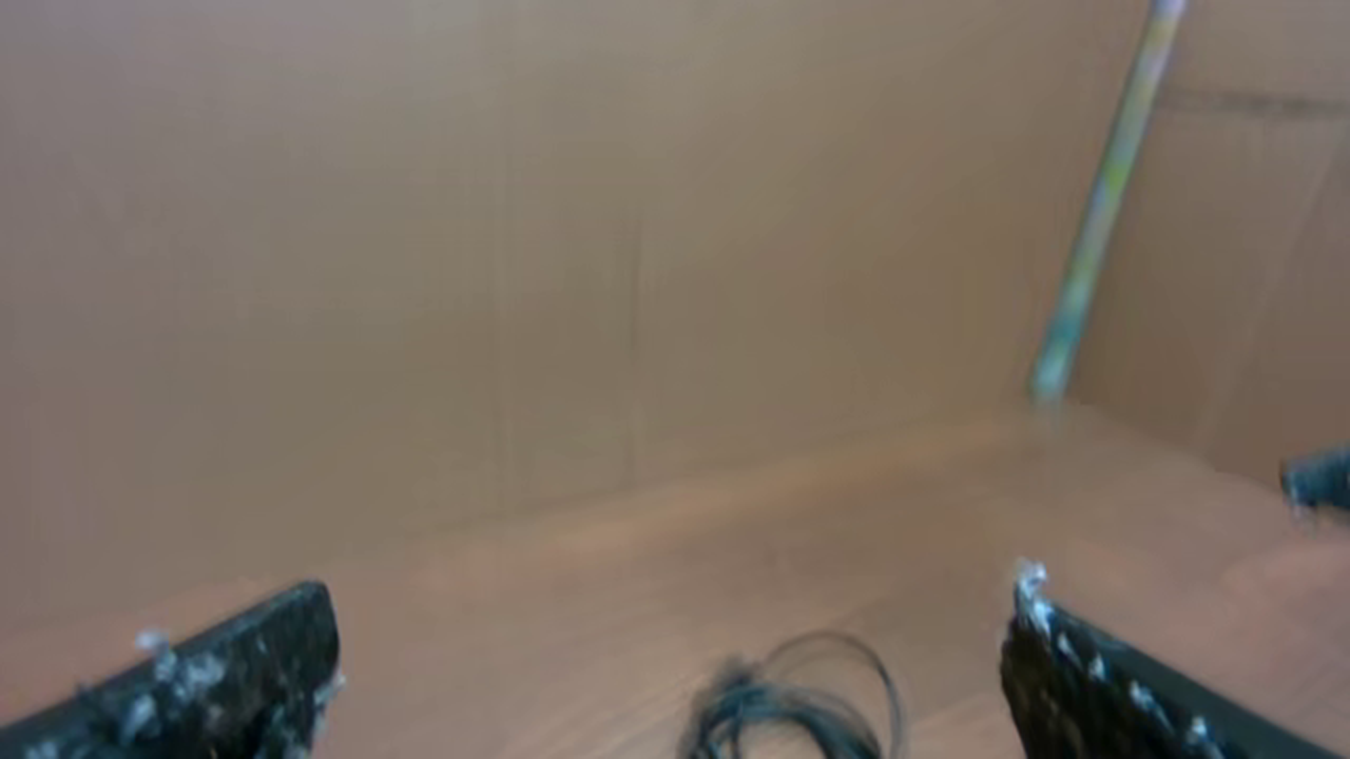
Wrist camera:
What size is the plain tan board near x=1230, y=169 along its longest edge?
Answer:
Approximately 42.0cm
